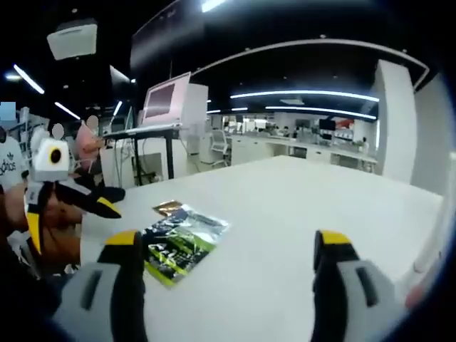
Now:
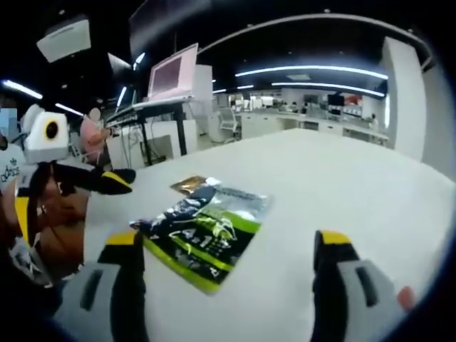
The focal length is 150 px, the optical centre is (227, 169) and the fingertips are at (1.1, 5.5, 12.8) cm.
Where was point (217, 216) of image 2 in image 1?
[184, 235]
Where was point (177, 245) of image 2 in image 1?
[152, 254]
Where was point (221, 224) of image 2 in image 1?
[186, 242]
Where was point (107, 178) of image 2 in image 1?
[102, 204]
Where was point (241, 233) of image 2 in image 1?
[200, 250]
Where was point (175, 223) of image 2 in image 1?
[153, 238]
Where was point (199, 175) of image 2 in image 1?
[178, 201]
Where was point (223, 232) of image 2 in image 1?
[186, 248]
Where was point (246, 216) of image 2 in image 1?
[206, 238]
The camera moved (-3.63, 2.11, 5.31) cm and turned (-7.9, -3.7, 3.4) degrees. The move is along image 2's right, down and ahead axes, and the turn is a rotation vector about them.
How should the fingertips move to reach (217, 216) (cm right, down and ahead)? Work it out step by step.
In image 1: (184, 235)
Lens distortion: too large to triangulate
Depth ≈ 18.3 cm
Right of the camera ≈ -1.2 cm
Down from the camera ≈ 5.9 cm
From the fingertips = (right, down, depth) - fingertips = (-1.2, 5.9, 18.3) - (1.1, 5.5, 12.8) = (-2.3, 0.4, 5.5) cm
Is that point where the fingertips would close? no
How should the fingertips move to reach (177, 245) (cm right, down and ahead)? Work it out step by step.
In image 1: (152, 254)
Lens distortion: too large to triangulate
Depth ≈ 13.8 cm
Right of the camera ≈ -5.3 cm
Down from the camera ≈ 8.1 cm
From the fingertips = (right, down, depth) - fingertips = (-5.3, 8.1, 13.8) - (1.1, 5.5, 12.8) = (-6.4, 2.6, 1.0) cm
Is that point where the fingertips would close? no
